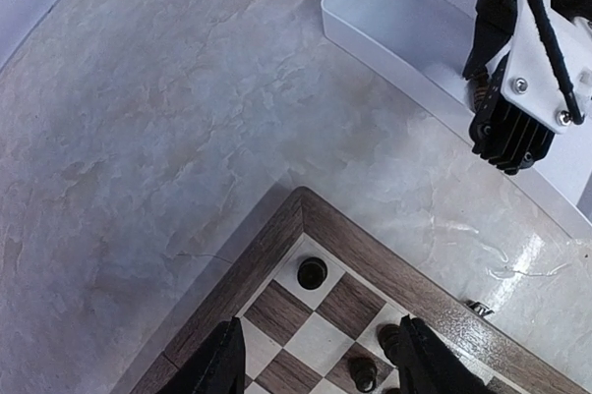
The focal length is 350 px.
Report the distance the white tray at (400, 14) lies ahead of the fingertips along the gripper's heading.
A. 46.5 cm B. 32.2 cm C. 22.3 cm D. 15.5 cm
C
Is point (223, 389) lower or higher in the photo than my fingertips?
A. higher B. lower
B
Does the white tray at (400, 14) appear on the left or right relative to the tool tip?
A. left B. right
B
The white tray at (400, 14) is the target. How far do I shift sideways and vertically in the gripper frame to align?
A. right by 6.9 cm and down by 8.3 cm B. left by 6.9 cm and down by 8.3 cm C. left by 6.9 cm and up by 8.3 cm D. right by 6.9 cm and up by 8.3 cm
D
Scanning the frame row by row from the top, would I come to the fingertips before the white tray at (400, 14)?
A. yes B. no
B
